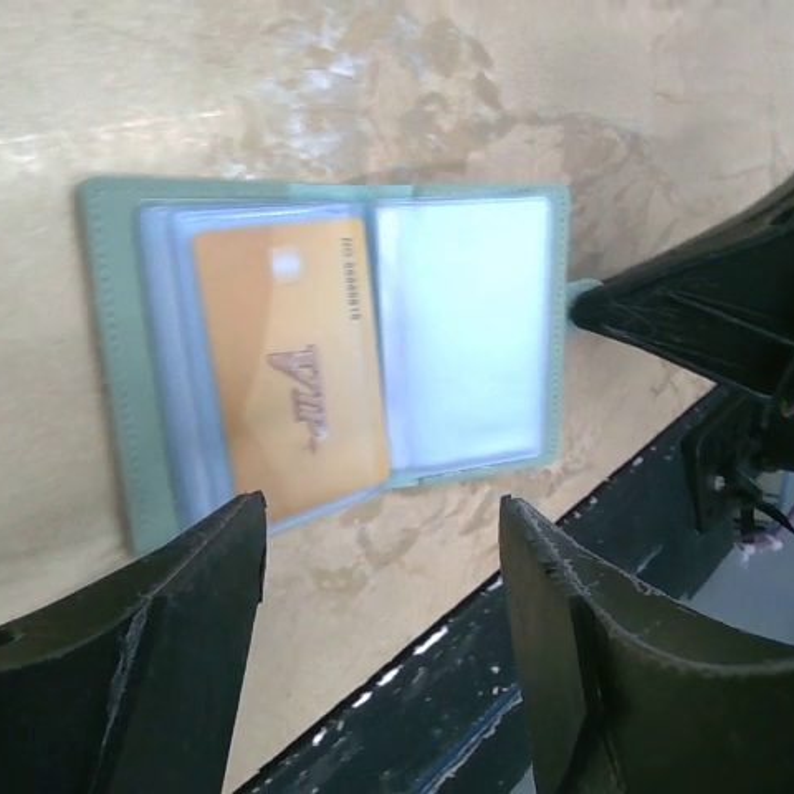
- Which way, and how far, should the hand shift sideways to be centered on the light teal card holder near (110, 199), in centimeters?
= left by 6.8
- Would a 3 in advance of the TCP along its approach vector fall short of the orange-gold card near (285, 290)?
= no
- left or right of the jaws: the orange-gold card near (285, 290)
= left
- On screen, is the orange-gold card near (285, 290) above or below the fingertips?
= above
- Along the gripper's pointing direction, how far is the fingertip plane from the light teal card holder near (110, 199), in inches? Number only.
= 2.6
